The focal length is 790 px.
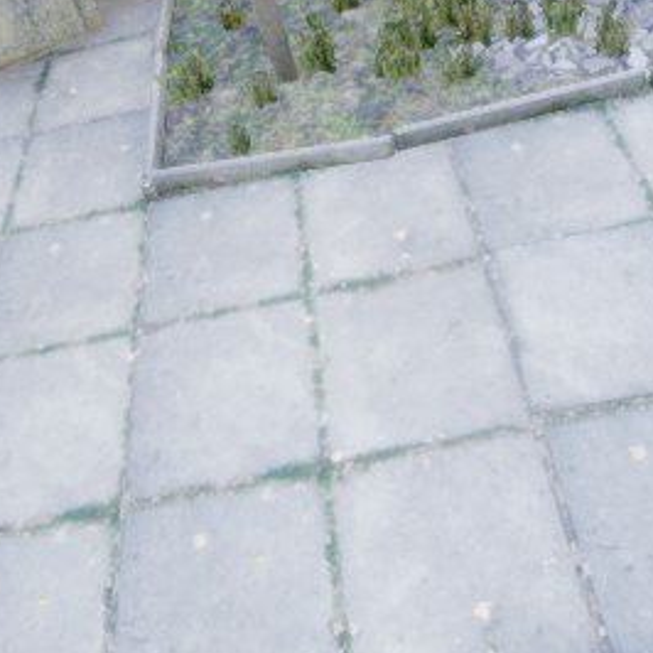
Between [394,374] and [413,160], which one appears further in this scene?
[413,160]

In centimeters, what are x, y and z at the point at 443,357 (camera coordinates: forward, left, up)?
(408, -60, -12)

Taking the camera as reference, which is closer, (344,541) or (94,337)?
(344,541)

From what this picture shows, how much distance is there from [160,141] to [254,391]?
6.95ft

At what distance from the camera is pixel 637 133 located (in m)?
4.59

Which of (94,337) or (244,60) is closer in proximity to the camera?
(94,337)

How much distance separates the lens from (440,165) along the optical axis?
4.78 metres

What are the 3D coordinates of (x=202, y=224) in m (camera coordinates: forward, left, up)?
(4.93, 0.77, 0.67)

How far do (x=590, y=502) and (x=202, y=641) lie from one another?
173 centimetres

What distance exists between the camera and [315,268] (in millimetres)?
4556

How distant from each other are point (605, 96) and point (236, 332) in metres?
2.73

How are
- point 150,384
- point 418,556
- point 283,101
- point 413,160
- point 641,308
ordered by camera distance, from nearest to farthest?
point 418,556
point 641,308
point 150,384
point 413,160
point 283,101

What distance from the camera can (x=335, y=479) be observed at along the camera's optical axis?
3869 millimetres

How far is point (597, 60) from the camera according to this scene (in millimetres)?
4972

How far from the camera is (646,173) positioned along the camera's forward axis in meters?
4.42

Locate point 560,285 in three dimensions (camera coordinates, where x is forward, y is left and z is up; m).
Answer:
(4.12, -1.23, 0.24)

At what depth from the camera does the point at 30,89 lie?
6.16m

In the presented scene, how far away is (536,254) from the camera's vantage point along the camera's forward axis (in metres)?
4.26

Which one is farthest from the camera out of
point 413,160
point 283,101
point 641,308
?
point 283,101

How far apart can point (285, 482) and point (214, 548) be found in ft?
1.36

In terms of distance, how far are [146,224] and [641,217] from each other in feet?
9.86

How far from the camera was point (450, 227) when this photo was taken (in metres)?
4.51

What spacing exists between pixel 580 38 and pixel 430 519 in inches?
133
